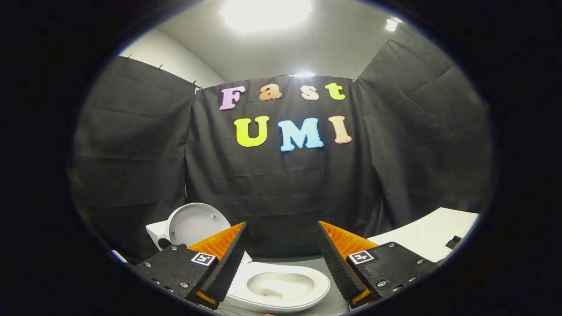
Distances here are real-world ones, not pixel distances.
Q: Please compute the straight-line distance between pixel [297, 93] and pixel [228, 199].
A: About 1306 millimetres apart.
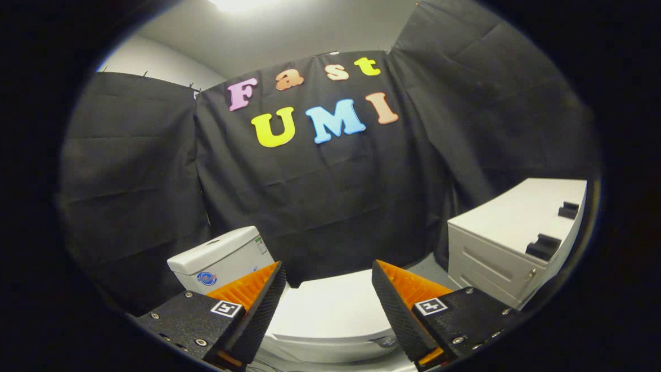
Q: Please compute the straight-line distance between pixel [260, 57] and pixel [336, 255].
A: About 3739 millimetres apart.
